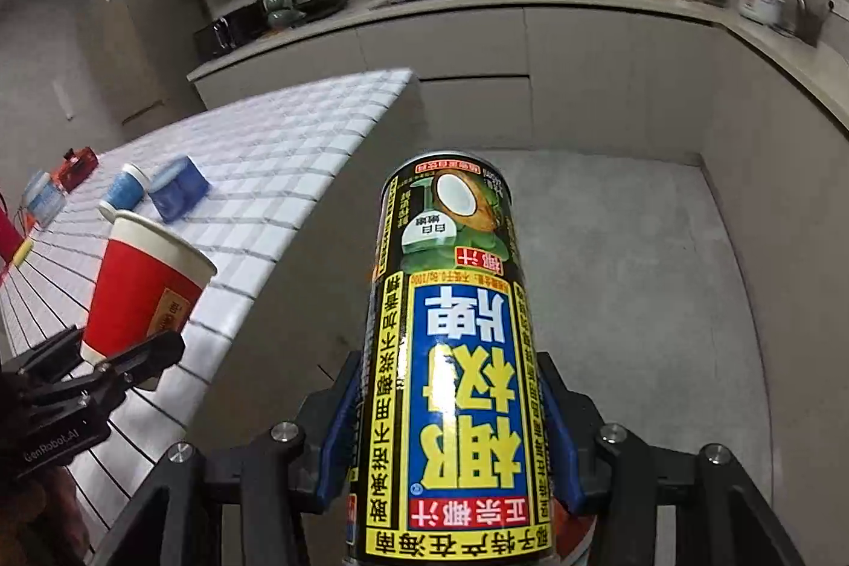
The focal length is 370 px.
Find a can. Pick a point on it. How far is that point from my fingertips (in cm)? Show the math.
Where the fingertips would meet: at (448, 365), depth ≈ 12.9 cm
Can: at (447, 479), depth ≈ 6.9 cm
Forward = object depth − fingertip depth = 6.9 − 12.9 = -6.0 cm
Right of the fingertips ≈ -0.1 cm
Down from the fingertips ≈ 0.9 cm
Total distance = √(forward² + right² + down²) = √((-6.0)² + (-0.1)² + 0.9²) = 6.1 cm
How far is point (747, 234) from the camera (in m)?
1.033
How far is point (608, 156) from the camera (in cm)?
168.1
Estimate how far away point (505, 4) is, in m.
1.251
